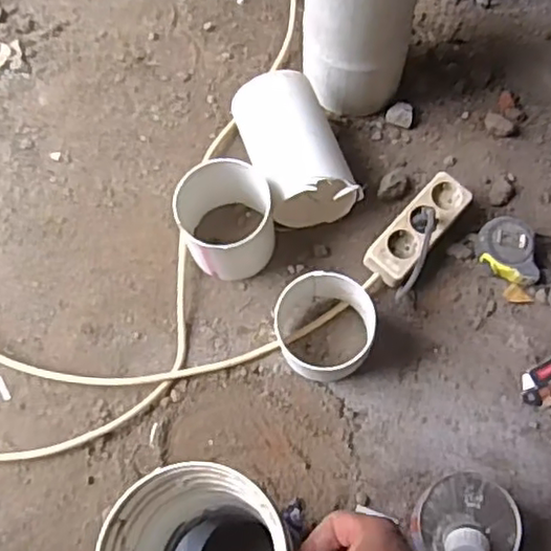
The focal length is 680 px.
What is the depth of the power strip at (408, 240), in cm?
88.0
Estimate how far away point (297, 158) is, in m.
0.840
